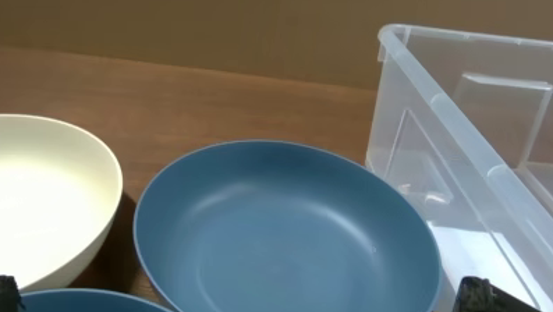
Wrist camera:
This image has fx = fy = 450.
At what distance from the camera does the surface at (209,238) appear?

approximately 34.1 cm

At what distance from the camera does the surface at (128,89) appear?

approximately 52.9 cm

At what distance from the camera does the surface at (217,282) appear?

approximately 31.2 cm

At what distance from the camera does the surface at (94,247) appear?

approximately 26.7 cm

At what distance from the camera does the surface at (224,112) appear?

approximately 51.7 cm

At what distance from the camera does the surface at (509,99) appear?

approximately 45.3 cm

